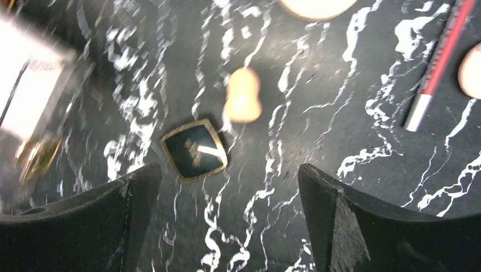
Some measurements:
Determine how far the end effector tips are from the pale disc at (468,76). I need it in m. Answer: Looks like 0.263 m.
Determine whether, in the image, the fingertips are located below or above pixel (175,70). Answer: The fingertips appear below pixel (175,70) in the image.
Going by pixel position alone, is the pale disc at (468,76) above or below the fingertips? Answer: The pale disc at (468,76) appears above the fingertips in the image.
